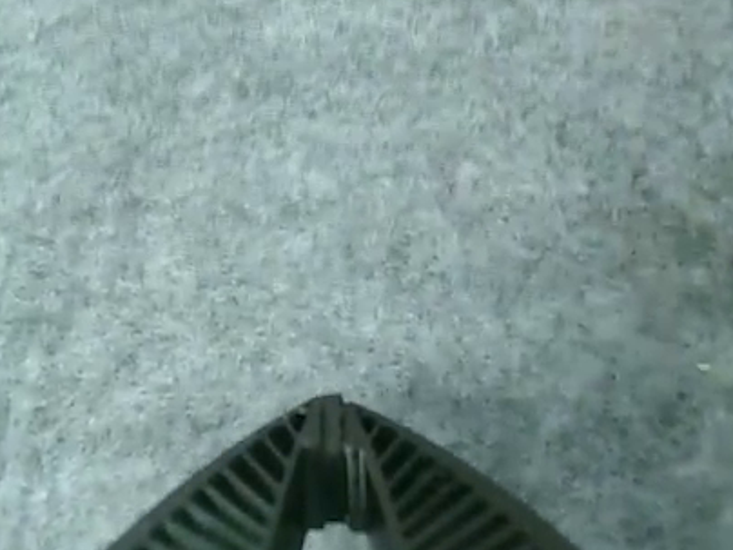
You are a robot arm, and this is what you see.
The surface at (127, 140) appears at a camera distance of 0.19 meters.
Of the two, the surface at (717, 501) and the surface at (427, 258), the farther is the surface at (427, 258).
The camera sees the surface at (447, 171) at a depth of 0.18 meters.
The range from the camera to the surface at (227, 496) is 0.10 meters.
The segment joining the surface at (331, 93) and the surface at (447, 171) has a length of 0.03 meters.
